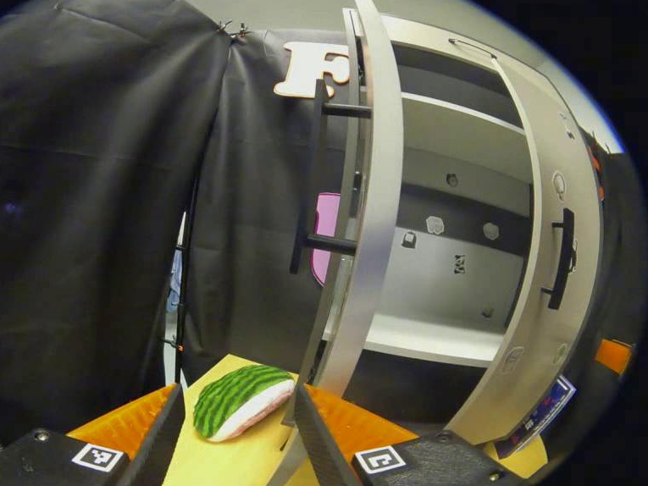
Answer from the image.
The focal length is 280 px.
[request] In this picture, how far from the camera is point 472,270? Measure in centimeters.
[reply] ~59.6 centimeters
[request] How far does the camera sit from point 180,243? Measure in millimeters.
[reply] ~627 millimeters
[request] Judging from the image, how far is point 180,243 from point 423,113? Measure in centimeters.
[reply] ~66.1 centimeters
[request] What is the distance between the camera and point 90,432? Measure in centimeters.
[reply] ~4.7 centimeters
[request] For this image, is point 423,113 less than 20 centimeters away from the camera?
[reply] No
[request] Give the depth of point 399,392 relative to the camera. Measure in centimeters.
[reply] ~49.1 centimeters
